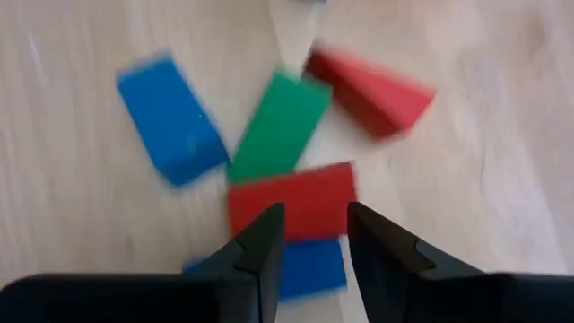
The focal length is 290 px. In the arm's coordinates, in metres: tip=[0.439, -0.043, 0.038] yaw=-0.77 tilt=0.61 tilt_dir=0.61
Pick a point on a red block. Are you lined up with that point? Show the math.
Red block: at (291, 199)
Going straight down, the gripper lands at: (308, 214)
Error right in the image: about -0.008 m
Error up in the image: about 0.006 m
Image right, in the arm's axes = (cos(yaw), sin(yaw)) = (cos(-0.77), sin(-0.77)) = (0.718, -0.696)
Image up, in the arm's axes = (-sin(yaw), cos(yaw)) = (0.696, 0.718)
Move = error right * image right + error up * image up = -0.008 * (0.718, -0.696) + 0.006 * (0.696, 0.718) = (-0.002, 0.010) m
New position = tip + move = (0.439, -0.043) + (-0.002, 0.010) = (0.437, -0.033) m
Distance to move = sqrt((-0.002)^2 + 0.010^2) = 0.010 m
Lined up (within 0.02 m)? 0.010 < 0.02, so yes
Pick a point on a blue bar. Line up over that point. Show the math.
Blue bar: at (170, 117)
Going straight down, the gripper lands at: (308, 214)
Error right in the image: about -0.062 m
Error up in the image: about 0.042 m
Image right, in the arm's axes = (cos(yaw), sin(yaw)) = (cos(-0.77), sin(-0.77)) = (0.718, -0.696)
Image up, in the arm's axes = (-sin(yaw), cos(yaw)) = (0.696, 0.718)
Move = error right * image right + error up * image up = -0.062 * (0.718, -0.696) + 0.042 * (0.696, 0.718) = (-0.015, 0.073) m
New position = tip + move = (0.439, -0.043) + (-0.015, 0.073) = (0.424, 0.030) m
Distance to move = sqrt((-0.015)^2 + 0.073^2) = 0.075 m
Lined up already (within 0.02 m)? 0.075 >= 0.02, so no
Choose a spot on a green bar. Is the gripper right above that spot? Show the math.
Green bar: at (279, 126)
Going straight down, the gripper lands at: (308, 214)
Error right in the image: about -0.014 m
Error up in the image: about 0.041 m
Image right, in the arm's axes = (cos(yaw), sin(yaw)) = (cos(-0.77), sin(-0.77)) = (0.718, -0.696)
Image up, in the arm's axes = (-sin(yaw), cos(yaw)) = (0.696, 0.718)
Move = error right * image right + error up * image up = -0.014 * (0.718, -0.696) + 0.041 * (0.696, 0.718) = (0.018, 0.039) m
New position = tip + move = (0.439, -0.043) + (0.018, 0.039) = (0.457, -0.004) m
Distance to move = sqrt(0.018^2 + 0.039^2) = 0.043 m
Lined up (within 0.02 m)? 0.043 >= 0.02, so no
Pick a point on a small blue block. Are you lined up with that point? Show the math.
Small blue block: at (309, 265)
Going straight down, the gripper lands at: (308, 214)
Error right in the image: about 0.002 m
Error up in the image: about -0.022 m
Image right, in the arm's axes = (cos(yaw), sin(yaw)) = (cos(-0.77), sin(-0.77)) = (0.718, -0.696)
Image up, in the arm's axes = (-sin(yaw), cos(yaw)) = (0.696, 0.718)
Move = error right * image right + error up * image up = 0.002 * (0.718, -0.696) + (-0.022) * (0.696, 0.718) = (-0.014, -0.017) m
New position = tip + move = (0.439, -0.043) + (-0.014, -0.017) = (0.425, -0.060) m
Distance to move = sqrt((-0.014)^2 + (-0.017)^2) = 0.022 m
Lined up (within 0.02 m)? 0.022 >= 0.02, so no
